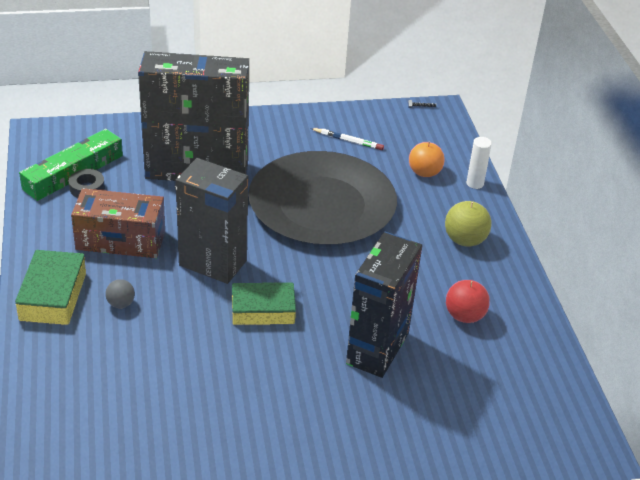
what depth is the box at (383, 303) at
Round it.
145 cm
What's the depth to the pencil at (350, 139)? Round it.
196 cm
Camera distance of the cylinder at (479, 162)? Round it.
184 cm
